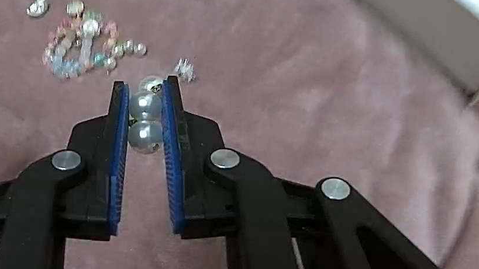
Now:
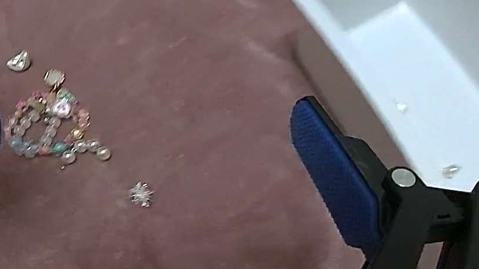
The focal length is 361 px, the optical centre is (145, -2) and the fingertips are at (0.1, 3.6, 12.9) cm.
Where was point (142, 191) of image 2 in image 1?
[185, 66]
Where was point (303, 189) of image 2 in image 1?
[320, 23]
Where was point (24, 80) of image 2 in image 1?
[47, 19]
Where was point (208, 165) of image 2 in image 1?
[233, 29]
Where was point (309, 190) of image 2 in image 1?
[325, 23]
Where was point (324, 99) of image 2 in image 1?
out of view
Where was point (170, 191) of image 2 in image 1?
[209, 59]
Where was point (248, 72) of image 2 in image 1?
out of view
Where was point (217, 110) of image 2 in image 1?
out of view
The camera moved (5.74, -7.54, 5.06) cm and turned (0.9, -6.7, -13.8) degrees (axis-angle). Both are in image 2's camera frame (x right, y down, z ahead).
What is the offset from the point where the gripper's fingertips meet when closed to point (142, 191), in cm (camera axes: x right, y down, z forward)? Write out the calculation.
Match in image 1: (185, 66)
Lens distortion: too large to triangulate
Depth ≈ 25.1 cm
Right of the camera ≈ -0.3 cm
Down from the camera ≈ 15.1 cm
From the fingertips = (right, down, depth) - fingertips = (-0.3, 15.1, 25.1) - (0.1, 3.6, 12.9) = (-0.4, 11.5, 12.2) cm
Between the fingers? no
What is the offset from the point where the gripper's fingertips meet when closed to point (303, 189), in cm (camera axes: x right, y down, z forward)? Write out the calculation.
Match in image 1: (320, 23)
Lens distortion: too large to triangulate
Depth ≈ 22.1 cm
Right of the camera ≈ 11.7 cm
Down from the camera ≈ 14.2 cm
From the fingertips = (right, down, depth) - fingertips = (11.7, 14.2, 22.1) - (0.1, 3.6, 12.9) = (11.6, 10.6, 9.2) cm
Between the fingers? no
